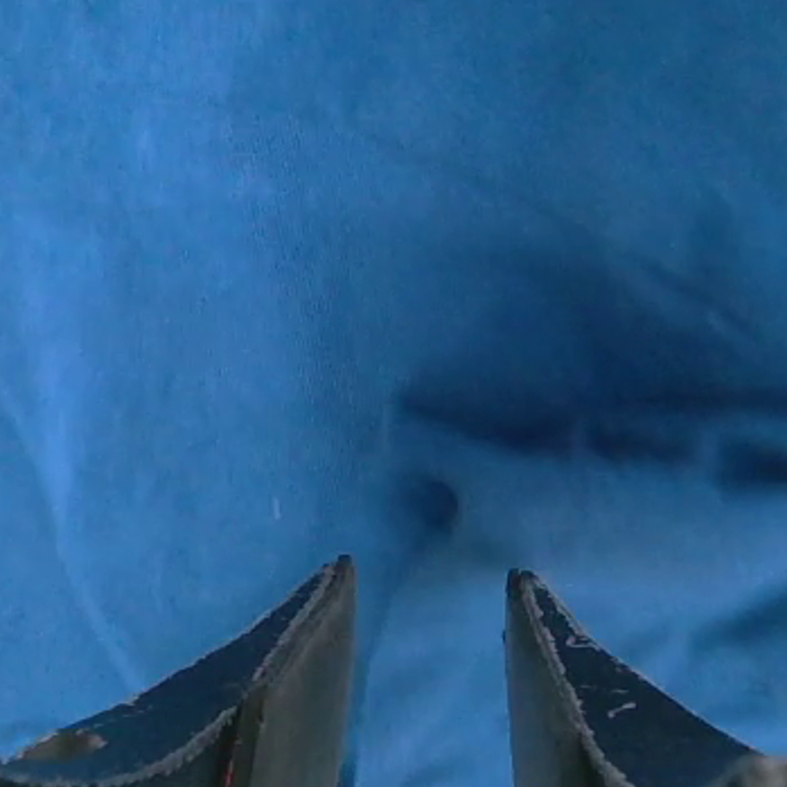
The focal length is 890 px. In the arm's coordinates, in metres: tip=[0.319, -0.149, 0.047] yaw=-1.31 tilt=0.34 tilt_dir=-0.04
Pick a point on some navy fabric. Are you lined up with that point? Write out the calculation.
Navy fabric: at (619, 267)
Spot straight below the gripper: (420, 505)
Gap right in the image ≈ 0.034 m
Gap up in the image ≈ 0.047 m
Image right, in the arm's axes = (cos(yaw), sin(yaw)) = (cos(-1.31), sin(-1.31)) = (0.258, -0.966)
Image up, in the arm's axes = (-sin(yaw), cos(yaw)) = (0.966, 0.258)
Move = gap right × image right + gap up × image up = 0.034 × (0.258, -0.966) + 0.047 × (0.966, 0.258) = (0.054, -0.021) m
Goal = tip + move = (0.319, -0.149) + (0.054, -0.021) = (0.373, -0.170) m
Length of the move = √(0.054² + (-0.021)²) = 0.058 m
Lined up (within 0.02 m)? 0.058 ≥ 0.02, so no
